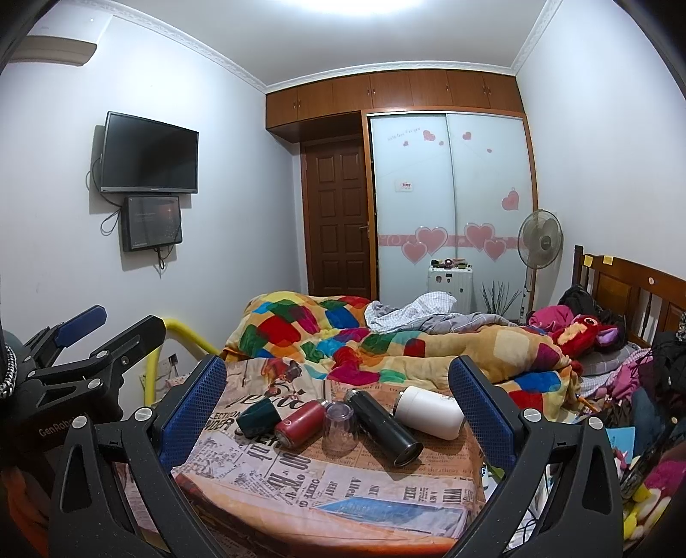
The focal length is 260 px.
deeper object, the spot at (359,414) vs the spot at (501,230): The spot at (501,230).
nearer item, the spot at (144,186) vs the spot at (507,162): The spot at (144,186).
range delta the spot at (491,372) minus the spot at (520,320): -1.12 meters.
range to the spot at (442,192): 2.04 meters.
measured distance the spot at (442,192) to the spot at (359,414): 2.07 meters.
